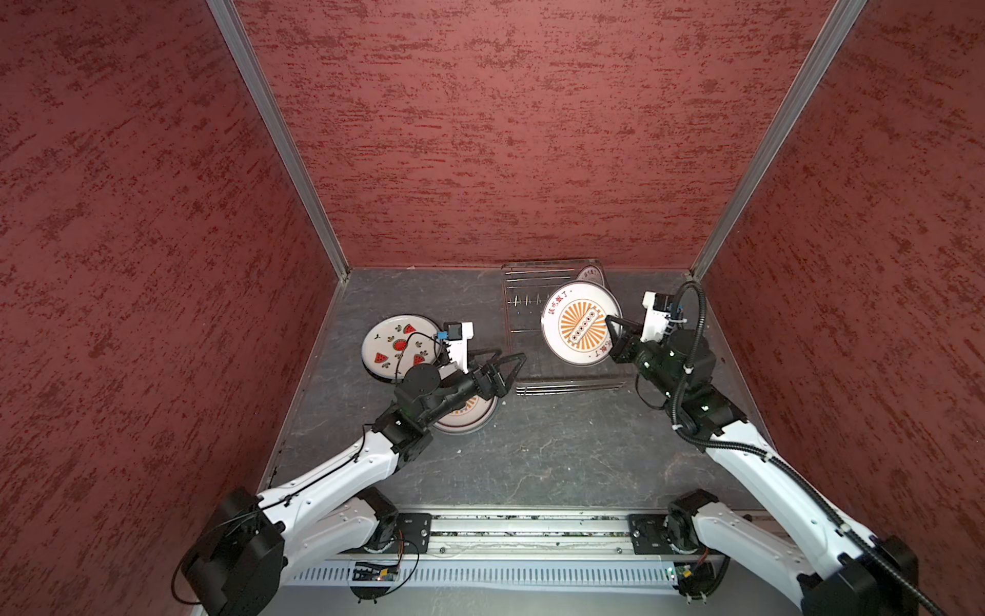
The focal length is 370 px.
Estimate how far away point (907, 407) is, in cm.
61.9
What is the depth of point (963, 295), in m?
0.55
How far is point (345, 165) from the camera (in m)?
0.99
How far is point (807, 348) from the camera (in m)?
0.83
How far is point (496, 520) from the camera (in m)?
0.78
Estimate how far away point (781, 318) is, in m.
0.91
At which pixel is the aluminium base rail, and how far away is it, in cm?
(453, 535), 76.3 cm
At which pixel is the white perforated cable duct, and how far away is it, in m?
(413, 576), 0.707 m
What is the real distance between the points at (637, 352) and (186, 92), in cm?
92.4
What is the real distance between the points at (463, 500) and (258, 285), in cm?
66.7
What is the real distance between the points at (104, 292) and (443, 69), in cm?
71.5
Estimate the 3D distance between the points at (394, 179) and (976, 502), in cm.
126.2
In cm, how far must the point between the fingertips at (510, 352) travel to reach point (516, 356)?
5.4
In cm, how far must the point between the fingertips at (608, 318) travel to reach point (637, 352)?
11.5
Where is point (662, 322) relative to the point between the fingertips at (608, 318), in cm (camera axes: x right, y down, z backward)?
6.5, 0.4, 10.7
